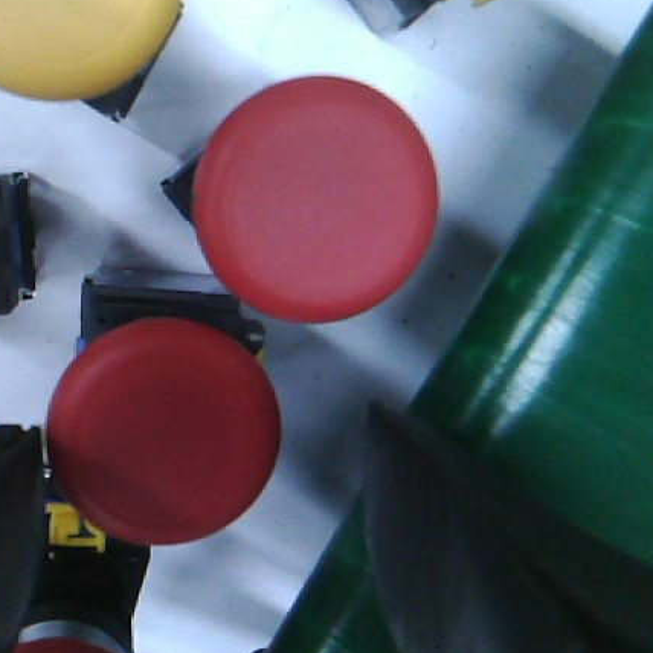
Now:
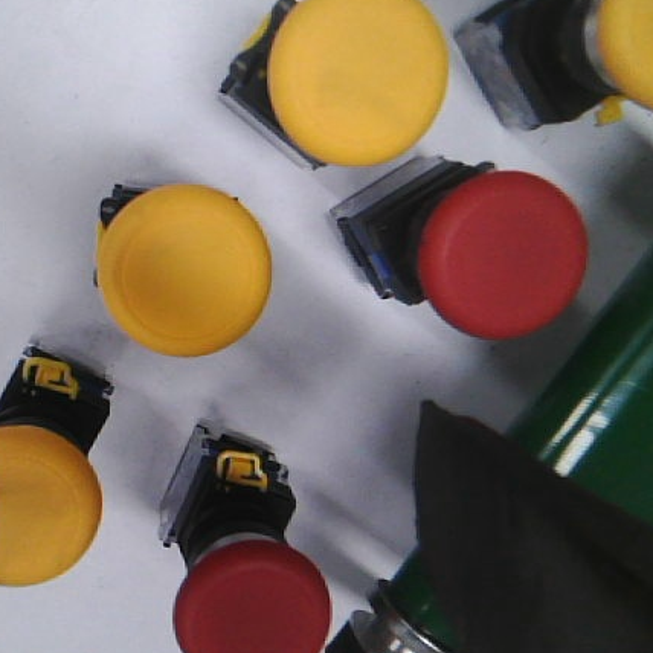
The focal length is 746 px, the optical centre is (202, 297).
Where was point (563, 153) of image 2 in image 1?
[461, 57]
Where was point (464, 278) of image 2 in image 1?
[261, 242]
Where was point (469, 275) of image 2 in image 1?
[267, 237]
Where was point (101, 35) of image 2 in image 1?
out of view
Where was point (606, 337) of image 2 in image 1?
[504, 297]
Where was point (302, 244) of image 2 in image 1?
[139, 221]
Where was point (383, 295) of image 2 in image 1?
hidden
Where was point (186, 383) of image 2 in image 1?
[21, 414]
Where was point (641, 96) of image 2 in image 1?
out of view
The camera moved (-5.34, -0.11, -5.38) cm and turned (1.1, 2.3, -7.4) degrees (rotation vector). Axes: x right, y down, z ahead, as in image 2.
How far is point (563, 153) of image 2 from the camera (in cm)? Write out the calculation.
Same point in image 1: (461, 57)
Lens distortion: small
With the camera's turn undone = (461, 57) rotated by (-1.1, -2.3, 7.4) degrees = (454, 109)
Shift in x = 454 - 563 = -109 px
Pixels from centre = 454 - 202 = 252 px
Depth = (focal length · move right - pixels from centre · move ahead) / shift = (746 · (-5.34) - 252 · (-5.38)) / (-109) = (-3983.64 - (-1355.76)) / (-109) = -2627.88 / (-109) = 24.1 cm
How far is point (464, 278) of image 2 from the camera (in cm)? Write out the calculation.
Same point in image 1: (261, 242)
Lens distortion: small
With the camera's turn undone = (261, 242) rotated by (-1.1, -2.3, 7.4) degrees = (237, 263)
Shift in x = 237 - 464 = -227 px
Pixels from centre = 237 - 202 = 35 px
Depth = (focal length · move right - pixels from centre · move ahead) / shift = (746 · (-5.34) - 35 · (-5.38)) / (-227) = (-3983.64 - (-188.3)) / (-227) = -3795.34 / (-227) = 16.7 cm
